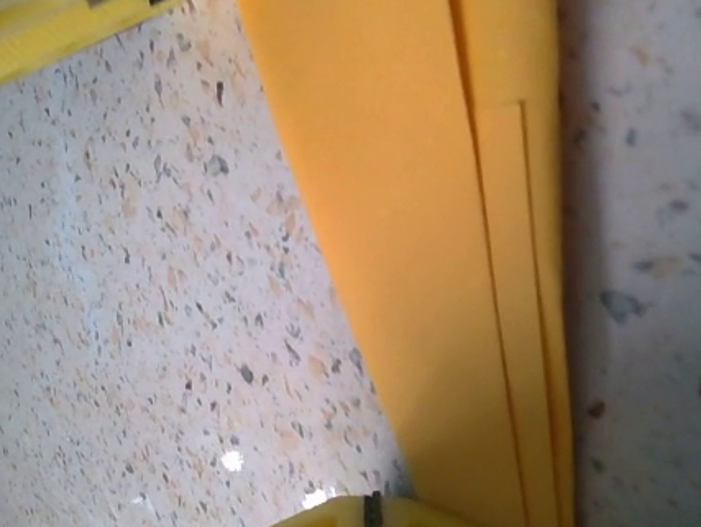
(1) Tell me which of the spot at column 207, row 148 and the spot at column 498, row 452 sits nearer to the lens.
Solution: spot at column 498, row 452
